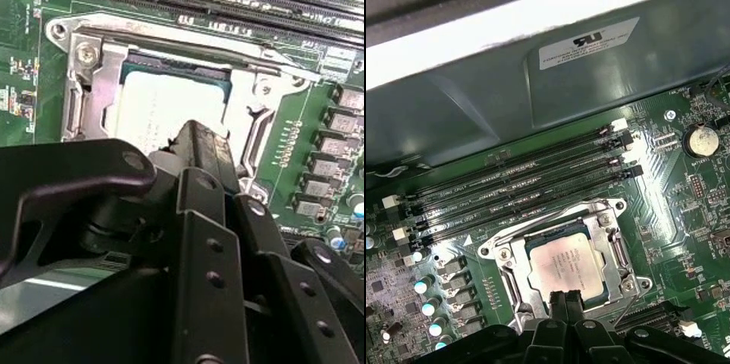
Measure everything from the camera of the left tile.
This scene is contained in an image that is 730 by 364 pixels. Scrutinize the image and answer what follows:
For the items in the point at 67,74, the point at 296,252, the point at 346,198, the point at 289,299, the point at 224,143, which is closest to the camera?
the point at 289,299

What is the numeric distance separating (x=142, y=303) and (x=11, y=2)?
13.7 centimetres

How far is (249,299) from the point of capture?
103 millimetres

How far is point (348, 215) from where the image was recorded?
221 millimetres

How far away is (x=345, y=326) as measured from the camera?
0.11m

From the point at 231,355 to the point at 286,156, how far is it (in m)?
0.14

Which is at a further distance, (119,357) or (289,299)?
(289,299)

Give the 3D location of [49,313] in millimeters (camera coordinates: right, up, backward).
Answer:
(-21, -21, -73)

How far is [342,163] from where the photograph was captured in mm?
206

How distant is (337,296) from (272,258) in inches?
0.82

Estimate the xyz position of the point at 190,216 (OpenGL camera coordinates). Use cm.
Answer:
(0.2, -0.7, -10.0)

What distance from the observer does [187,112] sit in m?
0.19

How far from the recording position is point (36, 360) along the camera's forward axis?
0.209ft

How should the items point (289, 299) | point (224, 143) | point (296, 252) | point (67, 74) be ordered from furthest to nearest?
1. point (67, 74)
2. point (224, 143)
3. point (296, 252)
4. point (289, 299)

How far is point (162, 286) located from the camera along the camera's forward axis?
8.8 centimetres

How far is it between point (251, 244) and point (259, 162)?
10.0 centimetres

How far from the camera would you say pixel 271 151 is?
0.20m

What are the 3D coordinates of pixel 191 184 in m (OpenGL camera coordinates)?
(0.002, -0.001, -0.117)

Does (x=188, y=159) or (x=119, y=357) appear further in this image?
(x=188, y=159)

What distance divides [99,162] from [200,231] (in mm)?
29

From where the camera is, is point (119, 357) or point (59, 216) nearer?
point (119, 357)

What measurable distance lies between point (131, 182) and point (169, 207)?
0.040 ft

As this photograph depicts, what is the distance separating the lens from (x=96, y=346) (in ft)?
0.23
